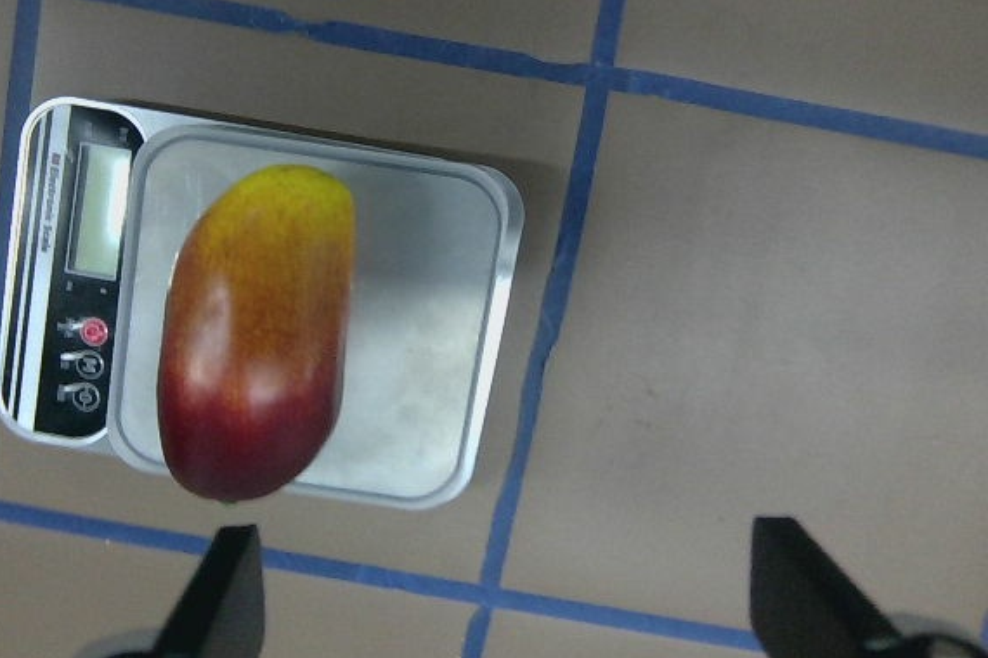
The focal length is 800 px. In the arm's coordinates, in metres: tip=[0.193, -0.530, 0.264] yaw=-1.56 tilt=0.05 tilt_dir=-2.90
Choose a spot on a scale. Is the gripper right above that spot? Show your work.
Scale: at (430, 354)
Where the gripper would land: (461, 316)
Offset right in the picture ≈ -0.014 m
Offset up in the picture ≈ -0.016 m
Picture right, in the arm's axes = (cos(yaw), sin(yaw)) = (cos(-1.56), sin(-1.56)) = (0.011, -1.000)
Picture up, in the arm's axes = (-sin(yaw), cos(yaw)) = (1.000, 0.011)
Move = offset right * picture right + offset up * picture up = -0.014 * (0.011, -1.000) + (-0.016) * (1.000, 0.011) = (-0.016, 0.014) m
Target = tip + move = (0.193, -0.530) + (-0.016, 0.014) = (0.177, -0.516) m
Distance to move = sqrt((-0.016)^2 + 0.014^2) = 0.021 m
Lined up (within 0.02 m)? 0.021 >= 0.02, so no
